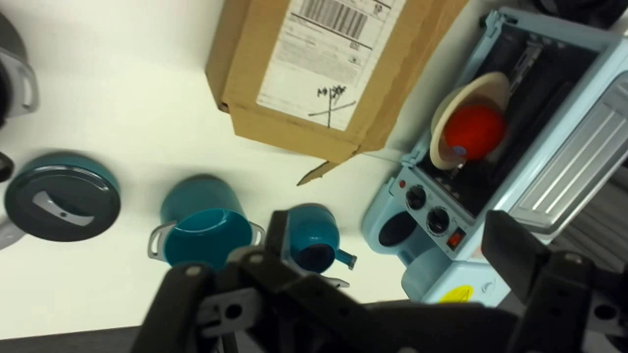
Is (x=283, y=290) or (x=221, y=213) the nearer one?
(x=283, y=290)

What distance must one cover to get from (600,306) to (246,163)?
1.464ft

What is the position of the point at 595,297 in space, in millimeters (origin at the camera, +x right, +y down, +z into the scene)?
(86, 37, 111)

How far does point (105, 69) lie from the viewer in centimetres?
38.3

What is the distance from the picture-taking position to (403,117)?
57.8cm

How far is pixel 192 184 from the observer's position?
1.571 ft

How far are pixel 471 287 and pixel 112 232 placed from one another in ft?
1.724

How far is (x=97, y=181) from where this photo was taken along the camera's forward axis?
41.7 centimetres

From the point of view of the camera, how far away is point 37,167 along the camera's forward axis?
1.271 feet

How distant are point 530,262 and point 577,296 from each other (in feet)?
0.124

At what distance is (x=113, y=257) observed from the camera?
0.512 metres

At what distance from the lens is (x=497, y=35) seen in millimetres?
508

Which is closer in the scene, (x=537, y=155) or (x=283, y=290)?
(x=283, y=290)

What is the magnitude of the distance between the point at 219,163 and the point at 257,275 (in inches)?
16.08

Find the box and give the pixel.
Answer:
(245, 83)

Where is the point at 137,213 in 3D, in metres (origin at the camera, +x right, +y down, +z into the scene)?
(-0.241, 0.048, 0.490)

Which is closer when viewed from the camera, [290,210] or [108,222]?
[108,222]

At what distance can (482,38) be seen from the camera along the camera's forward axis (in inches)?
20.26
